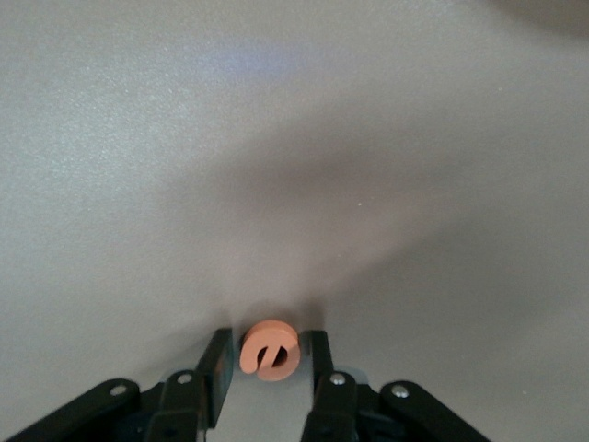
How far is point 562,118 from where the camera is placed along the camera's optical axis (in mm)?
145

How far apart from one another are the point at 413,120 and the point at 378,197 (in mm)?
34

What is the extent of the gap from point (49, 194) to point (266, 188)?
8.6 centimetres

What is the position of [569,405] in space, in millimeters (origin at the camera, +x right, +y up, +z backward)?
(133, -90, -173)

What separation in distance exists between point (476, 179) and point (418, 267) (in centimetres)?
4.4

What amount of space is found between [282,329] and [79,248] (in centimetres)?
9.1

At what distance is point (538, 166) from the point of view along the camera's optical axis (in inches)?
5.86

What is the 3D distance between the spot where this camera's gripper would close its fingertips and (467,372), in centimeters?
9.2

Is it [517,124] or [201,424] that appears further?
[517,124]

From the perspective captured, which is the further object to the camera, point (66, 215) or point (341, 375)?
point (66, 215)

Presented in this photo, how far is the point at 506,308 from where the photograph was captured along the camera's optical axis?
161mm

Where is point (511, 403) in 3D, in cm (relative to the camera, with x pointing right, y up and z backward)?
(10.4, -8.8, -17.2)

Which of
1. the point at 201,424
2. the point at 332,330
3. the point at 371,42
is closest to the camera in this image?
the point at 201,424

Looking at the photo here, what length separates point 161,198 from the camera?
0.470 feet

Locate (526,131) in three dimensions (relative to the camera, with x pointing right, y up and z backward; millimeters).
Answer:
(95, 38, -146)

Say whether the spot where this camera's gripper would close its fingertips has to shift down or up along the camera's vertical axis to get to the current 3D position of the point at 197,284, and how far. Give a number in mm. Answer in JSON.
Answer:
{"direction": "up", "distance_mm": 34}

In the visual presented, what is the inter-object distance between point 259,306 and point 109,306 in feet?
0.208

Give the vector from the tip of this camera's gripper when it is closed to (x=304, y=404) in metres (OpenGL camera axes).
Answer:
(0.014, -0.025, -0.002)

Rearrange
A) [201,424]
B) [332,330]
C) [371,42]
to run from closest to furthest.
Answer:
[201,424] → [371,42] → [332,330]

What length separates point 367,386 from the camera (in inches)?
4.75

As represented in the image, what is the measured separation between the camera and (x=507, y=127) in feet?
0.475

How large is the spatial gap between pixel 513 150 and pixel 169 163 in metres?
0.141

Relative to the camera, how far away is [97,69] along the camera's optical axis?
0.434 ft

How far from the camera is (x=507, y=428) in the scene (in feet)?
0.571

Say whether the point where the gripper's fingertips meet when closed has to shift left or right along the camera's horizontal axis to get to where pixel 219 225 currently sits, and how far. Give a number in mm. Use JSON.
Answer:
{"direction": "left", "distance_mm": 21}

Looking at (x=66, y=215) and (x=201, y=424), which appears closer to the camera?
(x=201, y=424)

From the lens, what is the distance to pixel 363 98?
0.140 metres
